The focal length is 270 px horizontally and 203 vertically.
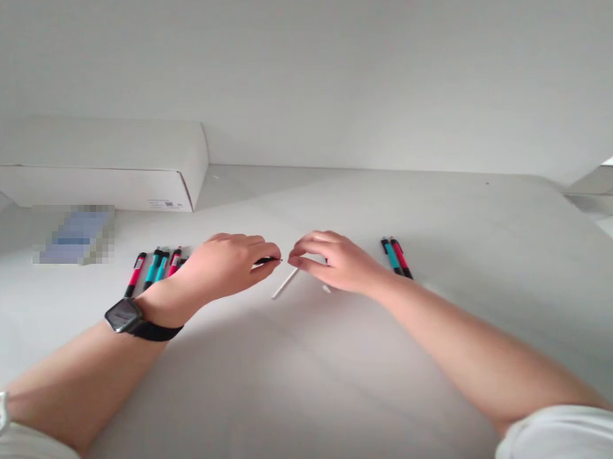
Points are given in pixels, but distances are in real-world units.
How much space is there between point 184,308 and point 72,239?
0.325 m

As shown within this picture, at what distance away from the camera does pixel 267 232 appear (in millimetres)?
519

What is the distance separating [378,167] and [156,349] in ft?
2.220

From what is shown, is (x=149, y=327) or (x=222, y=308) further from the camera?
(x=222, y=308)

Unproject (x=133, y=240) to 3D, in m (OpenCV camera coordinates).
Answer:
(-0.328, 0.028, 0.483)

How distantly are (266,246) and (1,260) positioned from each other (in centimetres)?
45.8

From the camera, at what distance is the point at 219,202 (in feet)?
1.869

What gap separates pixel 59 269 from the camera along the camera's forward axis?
1.289 ft

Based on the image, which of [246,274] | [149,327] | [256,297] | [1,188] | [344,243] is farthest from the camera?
[1,188]

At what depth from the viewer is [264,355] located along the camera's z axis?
1.099ft

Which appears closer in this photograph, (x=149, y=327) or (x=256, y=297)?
(x=149, y=327)

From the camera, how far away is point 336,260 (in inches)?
13.96

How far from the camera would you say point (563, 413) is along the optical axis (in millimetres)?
258

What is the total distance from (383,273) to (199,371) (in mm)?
287

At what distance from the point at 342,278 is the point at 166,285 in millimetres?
211

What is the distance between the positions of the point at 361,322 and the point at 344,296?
5.6 cm

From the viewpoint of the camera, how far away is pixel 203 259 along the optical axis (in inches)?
12.04

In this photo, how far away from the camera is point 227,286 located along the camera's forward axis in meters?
0.296

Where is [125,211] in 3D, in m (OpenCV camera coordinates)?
(-0.361, -0.047, 0.510)

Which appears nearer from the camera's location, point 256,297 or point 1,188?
point 256,297

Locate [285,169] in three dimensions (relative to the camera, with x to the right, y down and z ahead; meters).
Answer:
(-0.052, -0.188, 0.680)

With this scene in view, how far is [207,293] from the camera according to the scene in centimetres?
28.2

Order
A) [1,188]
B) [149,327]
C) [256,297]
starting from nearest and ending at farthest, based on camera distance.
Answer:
[149,327] < [256,297] < [1,188]
